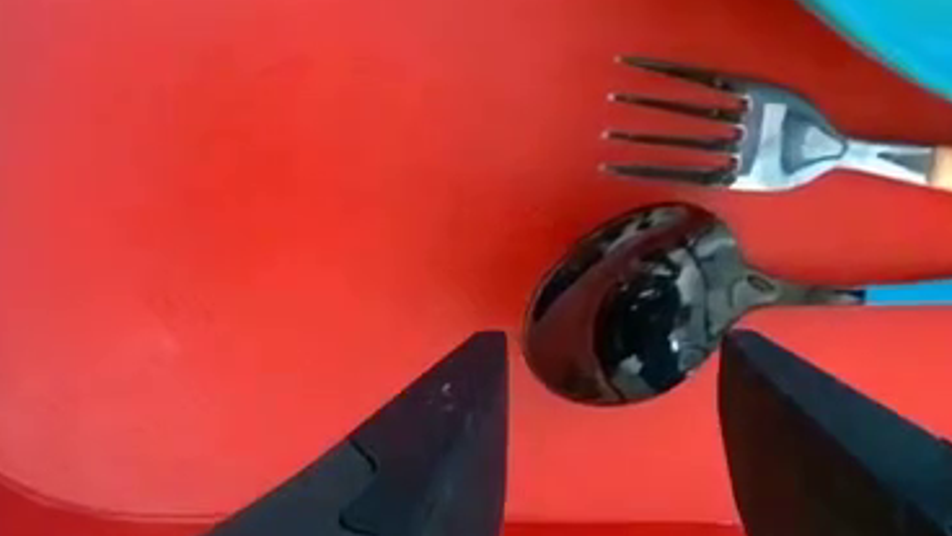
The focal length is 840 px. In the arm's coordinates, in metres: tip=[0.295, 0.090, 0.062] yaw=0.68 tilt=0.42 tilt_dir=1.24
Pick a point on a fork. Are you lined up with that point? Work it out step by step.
Fork: at (909, 174)
Where the gripper would land: (497, 287)
Gap right in the image ≈ 0.100 m
Gap up in the image ≈ 0.019 m
Image right, in the arm's axes = (cos(yaw), sin(yaw)) = (cos(0.68), sin(0.68)) = (0.778, 0.629)
Image up, in the arm's axes = (-sin(yaw), cos(yaw)) = (-0.629, 0.778)
Move = gap right * image right + gap up * image up = 0.100 * (0.778, 0.629) + 0.019 * (-0.629, 0.778) = (0.066, 0.078) m
Goal = tip + move = (0.295, 0.090) + (0.066, 0.078) = (0.361, 0.168) m
Length of the move = sqrt(0.066^2 + 0.078^2) = 0.102 m
Lined up (within 0.02 m)? 0.102 >= 0.02, so no
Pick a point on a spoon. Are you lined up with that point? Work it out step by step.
Spoon: at (655, 301)
Where the gripper would land: (497, 287)
Gap right in the image ≈ 0.027 m
Gap up in the image ≈ -0.003 m
Image right, in the arm's axes = (cos(yaw), sin(yaw)) = (cos(0.68), sin(0.68)) = (0.778, 0.629)
Image up, in the arm's axes = (-sin(yaw), cos(yaw)) = (-0.629, 0.778)
Move = gap right * image right + gap up * image up = 0.027 * (0.778, 0.629) + (-0.003) * (-0.629, 0.778) = (0.023, 0.015) m
Goal = tip + move = (0.295, 0.090) + (0.023, 0.015) = (0.318, 0.105) m
Length of the move = sqrt(0.023^2 + 0.015^2) = 0.027 m
Lined up (within 0.02 m)? 0.027 >= 0.02, so no
